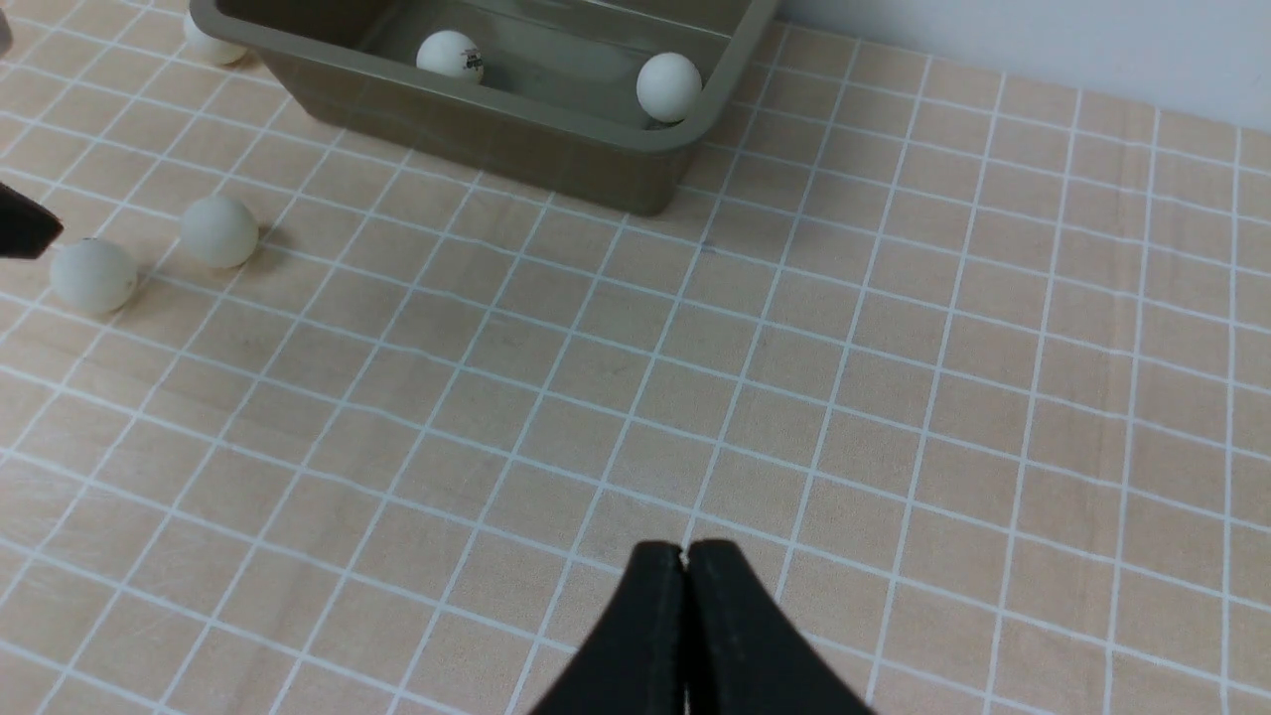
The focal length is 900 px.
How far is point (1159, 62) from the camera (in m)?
0.546
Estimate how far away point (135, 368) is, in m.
0.475
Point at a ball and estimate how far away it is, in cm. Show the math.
Pixel: (668, 82)
Edge pixels: (650, 117), (683, 56)
Size in the image = √((683 − 650)² + (117 − 56)²) = 69 px
Actual size ≈ 4.0 cm
Depth = focal length × actual size ÷ size in the image = 900 × 4.0 ÷ 69 = 52.2 cm
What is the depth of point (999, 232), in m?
0.517
